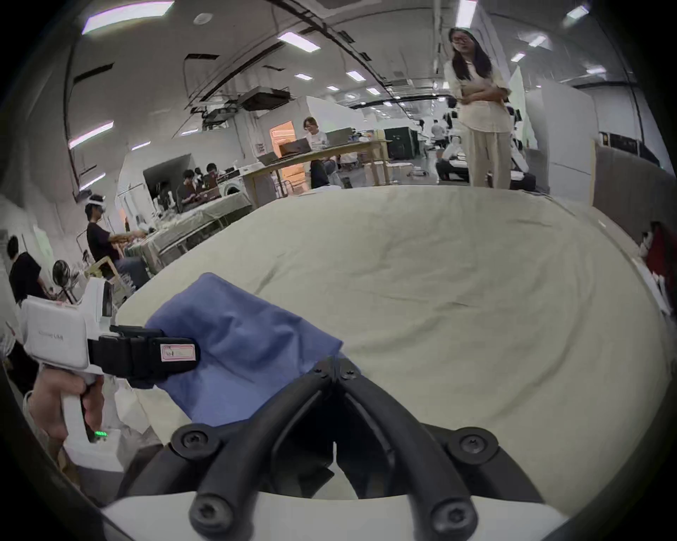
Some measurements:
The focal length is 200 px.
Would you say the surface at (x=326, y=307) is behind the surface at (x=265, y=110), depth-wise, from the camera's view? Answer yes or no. no
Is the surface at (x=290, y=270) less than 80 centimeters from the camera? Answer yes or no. yes
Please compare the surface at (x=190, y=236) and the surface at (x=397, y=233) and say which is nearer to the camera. the surface at (x=397, y=233)
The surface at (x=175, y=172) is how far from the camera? 436.1 centimeters
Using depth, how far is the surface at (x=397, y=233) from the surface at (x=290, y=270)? 26.3 centimeters
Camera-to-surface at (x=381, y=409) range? 6.2 centimeters
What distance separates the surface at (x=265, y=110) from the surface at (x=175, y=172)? 391.9 centimeters
